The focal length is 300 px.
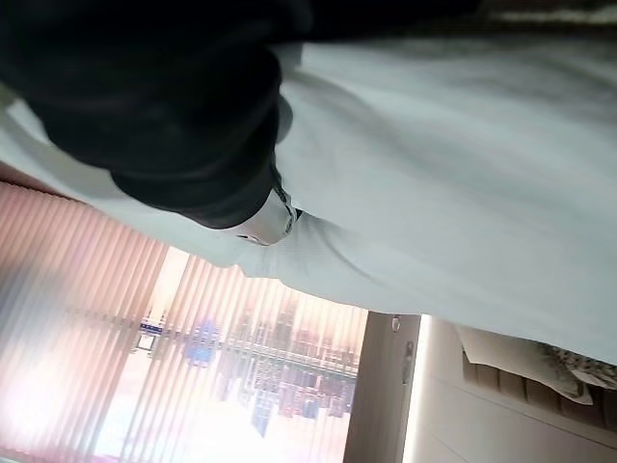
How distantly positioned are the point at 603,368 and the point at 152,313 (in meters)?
2.055

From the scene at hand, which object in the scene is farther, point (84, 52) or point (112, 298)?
point (112, 298)

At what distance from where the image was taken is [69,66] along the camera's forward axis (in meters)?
0.103

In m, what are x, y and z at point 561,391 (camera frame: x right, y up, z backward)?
(0.864, -0.468, -0.974)

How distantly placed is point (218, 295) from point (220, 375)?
19.48 inches

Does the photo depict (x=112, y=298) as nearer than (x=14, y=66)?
No

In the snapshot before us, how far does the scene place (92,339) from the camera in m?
1.836

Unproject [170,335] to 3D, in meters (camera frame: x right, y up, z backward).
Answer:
(-0.770, -0.558, -1.909)

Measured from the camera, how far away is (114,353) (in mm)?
1844

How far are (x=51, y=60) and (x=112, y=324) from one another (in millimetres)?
2112

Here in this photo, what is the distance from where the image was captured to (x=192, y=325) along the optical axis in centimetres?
193.8

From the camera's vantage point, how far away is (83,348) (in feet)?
5.970

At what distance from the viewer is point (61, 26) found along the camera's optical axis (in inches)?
3.70

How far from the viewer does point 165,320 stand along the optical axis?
6.296ft

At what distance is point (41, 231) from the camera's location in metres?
1.888

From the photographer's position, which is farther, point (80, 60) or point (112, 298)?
point (112, 298)

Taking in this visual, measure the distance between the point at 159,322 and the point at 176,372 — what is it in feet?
1.067
